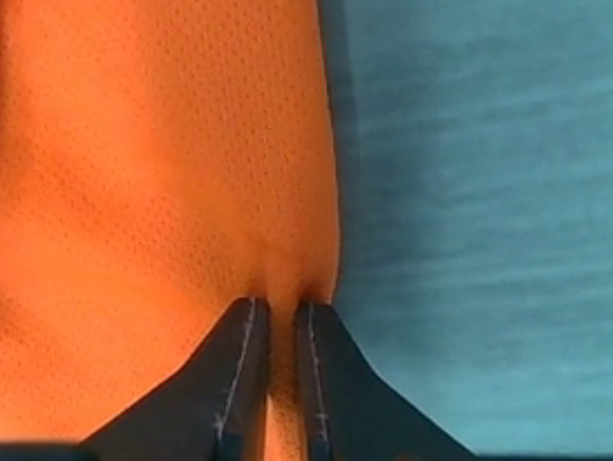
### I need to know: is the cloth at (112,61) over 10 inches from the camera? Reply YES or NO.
NO

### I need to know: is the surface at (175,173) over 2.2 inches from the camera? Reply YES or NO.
YES

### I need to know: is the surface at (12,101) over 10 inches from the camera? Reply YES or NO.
NO

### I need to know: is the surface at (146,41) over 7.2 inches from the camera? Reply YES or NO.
NO

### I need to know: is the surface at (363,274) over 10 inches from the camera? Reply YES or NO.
NO

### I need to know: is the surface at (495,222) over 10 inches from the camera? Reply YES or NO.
NO

